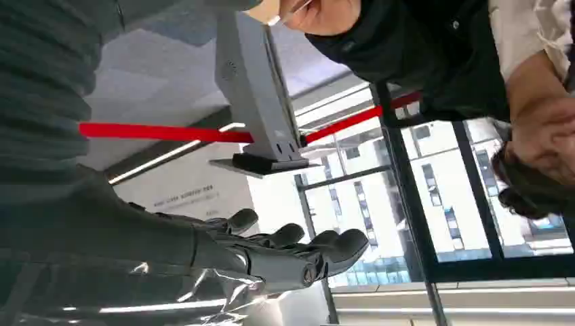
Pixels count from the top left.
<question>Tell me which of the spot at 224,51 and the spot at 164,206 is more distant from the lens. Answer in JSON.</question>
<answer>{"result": "spot at 164,206"}</answer>
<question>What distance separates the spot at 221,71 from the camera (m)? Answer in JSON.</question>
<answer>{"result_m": 1.39}</answer>
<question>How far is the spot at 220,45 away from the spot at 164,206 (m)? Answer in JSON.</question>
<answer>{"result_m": 2.91}</answer>
